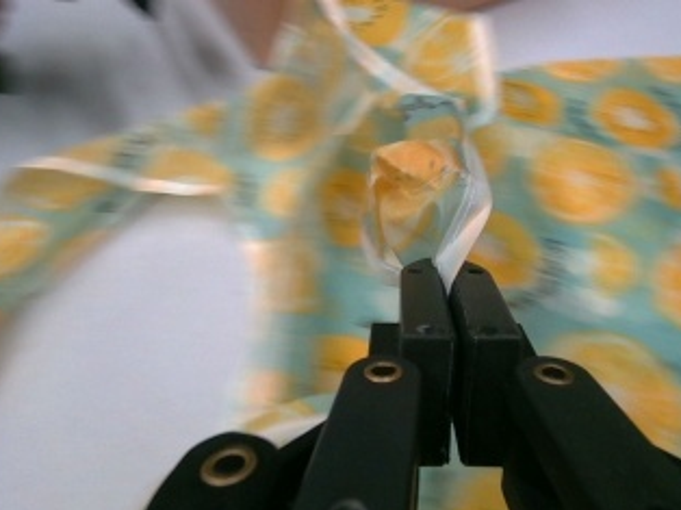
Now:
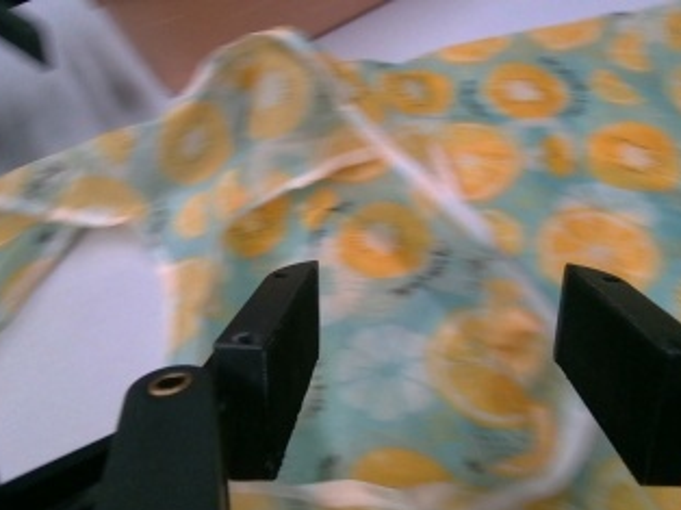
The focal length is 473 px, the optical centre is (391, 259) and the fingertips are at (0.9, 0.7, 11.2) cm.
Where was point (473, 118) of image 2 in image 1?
[584, 137]
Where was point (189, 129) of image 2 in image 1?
[279, 105]
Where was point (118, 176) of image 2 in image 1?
[207, 150]
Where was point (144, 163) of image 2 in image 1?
[232, 136]
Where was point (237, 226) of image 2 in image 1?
[331, 211]
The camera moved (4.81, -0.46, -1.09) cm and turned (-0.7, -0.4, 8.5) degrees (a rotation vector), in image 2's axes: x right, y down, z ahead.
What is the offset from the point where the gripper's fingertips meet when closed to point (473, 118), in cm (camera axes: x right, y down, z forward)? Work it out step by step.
Match in image 1: (584, 137)
Lens distortion: small
Corrected for the turn = (584, 137) rotated by (0.7, 0.4, -8.5) degrees = (568, 103)
Disparity in x = 568 - 473 = 95 px
Pixels from centre = 568 - 391 = 177 px
Depth = (focal length * move right - pixels from centre * move ahead) / disparity = (473 * 4.81 - 177 * (-1.09)) / 95 = (2275.13 - (-192.93)) / 95 = 2468.06 / 95 = 26.0 cm
Right of the camera = (x - centre x) * depth / focal length = (473 - 391) * 26.0 / 473 = 4.5 cm
Down from the camera = (y - centre y) * depth / focal length = (118 - 259) * 26.0 / 473 = -7.8 cm
Offset = (right, down, depth) - fingertips = (4.5, -7.8, 26.0) - (0.9, 0.7, 11.2) = (3.6, -8.5, 14.8) cm
Is that point where the fingertips would close? no
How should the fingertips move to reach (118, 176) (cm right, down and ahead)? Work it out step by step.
Match in image 1: (207, 150)
Lens distortion: small
Corrected for the turn = (207, 150) rotated by (0.7, 0.4, -8.5) degrees = (196, 172)
Disparity in x = 196 - 118 = 78 px
Pixels from centre = 196 - 391 = -195 px
Depth = (focal length * move right - pixels from centre * move ahead) / disparity = (473 * 4.81 - (-195) * (-1.09)) / 78 = (2275.13 - 212.55) / 78 = 2062.58 / 78 = 26.4 cm
Right of the camera: about -15.4 cm
Down from the camera: about -4.7 cm
Offset = (right, down, depth) - fingertips = (-15.4, -4.7, 26.4) - (0.9, 0.7, 11.2) = (-16.3, -5.4, 15.2) cm
Is that point where the fingertips would close? no
